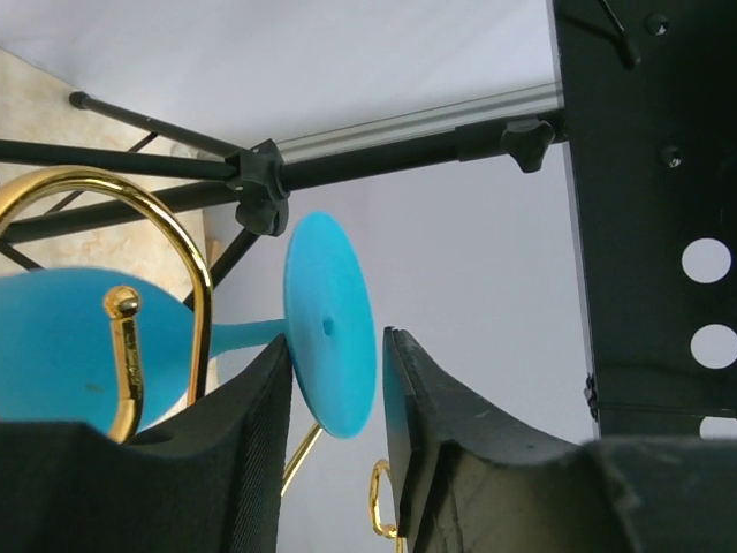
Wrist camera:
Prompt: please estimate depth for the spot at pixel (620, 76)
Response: 25.3 centimeters.

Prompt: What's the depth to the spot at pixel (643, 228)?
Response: Its depth is about 25.4 centimeters.

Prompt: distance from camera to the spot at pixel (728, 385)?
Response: Depth: 25.5 centimeters.

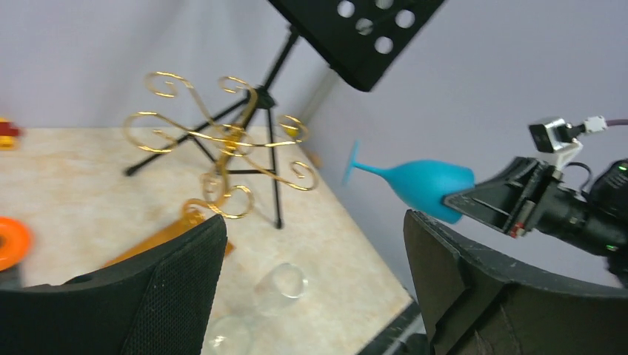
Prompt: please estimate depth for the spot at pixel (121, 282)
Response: 7.2 centimeters.

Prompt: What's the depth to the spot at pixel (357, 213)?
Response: Its depth is about 107.9 centimeters.

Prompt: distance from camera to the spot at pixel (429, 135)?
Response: Depth: 88.0 centimeters.

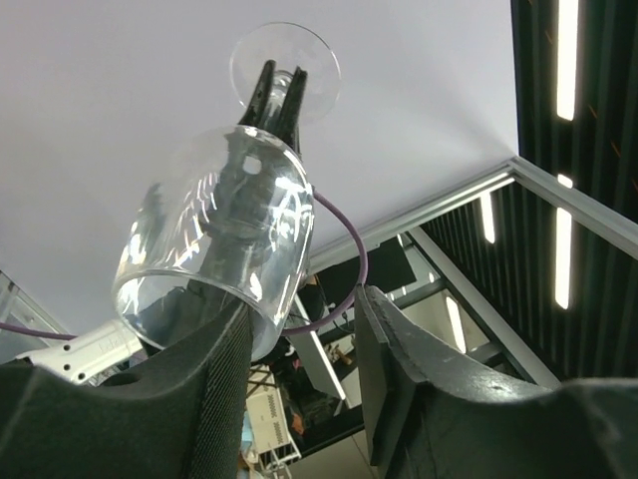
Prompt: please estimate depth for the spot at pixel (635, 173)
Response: 194.0 centimeters.

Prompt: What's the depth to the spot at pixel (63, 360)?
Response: Its depth is about 46.1 centimeters.

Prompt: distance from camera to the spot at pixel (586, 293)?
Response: Depth: 268.2 centimeters.

